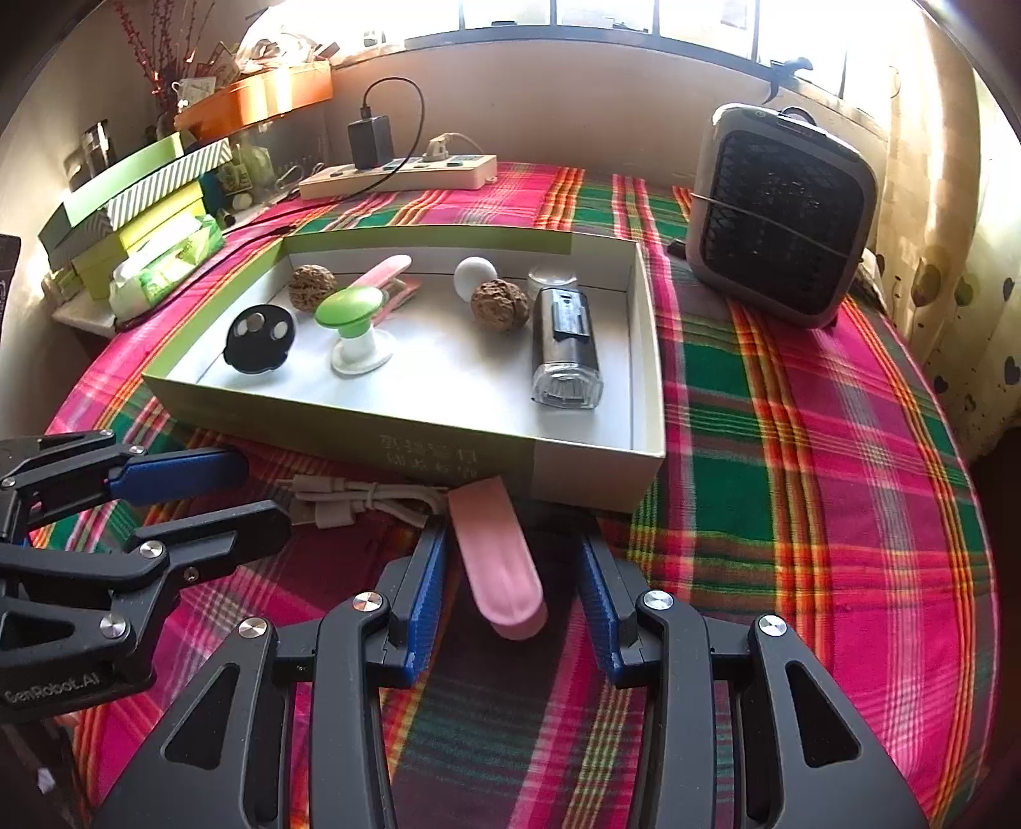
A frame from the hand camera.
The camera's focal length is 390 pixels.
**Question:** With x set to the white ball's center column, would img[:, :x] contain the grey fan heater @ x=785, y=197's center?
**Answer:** No.

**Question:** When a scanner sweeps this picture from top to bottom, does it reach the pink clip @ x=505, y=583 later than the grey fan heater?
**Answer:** Yes.

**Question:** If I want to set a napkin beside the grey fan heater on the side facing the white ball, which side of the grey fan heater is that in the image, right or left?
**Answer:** Left.

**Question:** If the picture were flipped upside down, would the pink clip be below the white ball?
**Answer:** No.

